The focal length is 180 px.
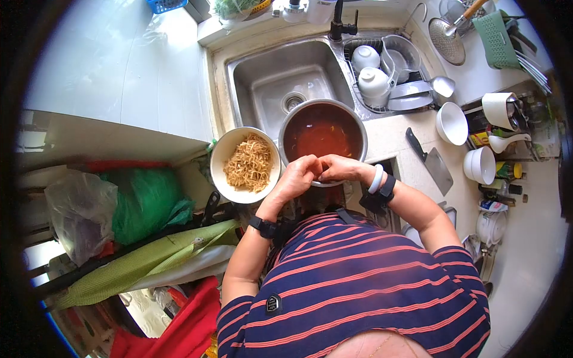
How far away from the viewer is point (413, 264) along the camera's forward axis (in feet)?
0.61

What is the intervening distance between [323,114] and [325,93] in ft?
1.06

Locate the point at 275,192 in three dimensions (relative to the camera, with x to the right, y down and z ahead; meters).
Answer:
(-0.023, 0.028, 0.379)

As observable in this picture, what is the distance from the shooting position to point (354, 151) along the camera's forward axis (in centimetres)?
47.1

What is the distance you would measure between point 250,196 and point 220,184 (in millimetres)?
92

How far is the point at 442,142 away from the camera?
0.45 meters

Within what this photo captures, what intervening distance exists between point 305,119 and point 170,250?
0.48m

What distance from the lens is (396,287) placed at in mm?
166

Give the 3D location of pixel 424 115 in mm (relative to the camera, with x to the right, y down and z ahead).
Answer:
(470, -215, 469)

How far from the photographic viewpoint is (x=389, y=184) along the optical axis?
1.139ft

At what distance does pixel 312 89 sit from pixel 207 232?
2.286 ft

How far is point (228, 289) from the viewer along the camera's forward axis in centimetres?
30.3

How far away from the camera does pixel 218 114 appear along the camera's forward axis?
0.55 m

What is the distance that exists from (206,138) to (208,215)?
0.27 meters

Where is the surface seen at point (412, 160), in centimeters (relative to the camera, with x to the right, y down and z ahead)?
(40.3, -5.9, 48.9)

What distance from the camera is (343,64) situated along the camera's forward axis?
0.52 metres

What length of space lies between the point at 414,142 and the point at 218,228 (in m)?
0.68

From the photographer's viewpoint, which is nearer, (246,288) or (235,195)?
(246,288)

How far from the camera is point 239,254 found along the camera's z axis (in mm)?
344
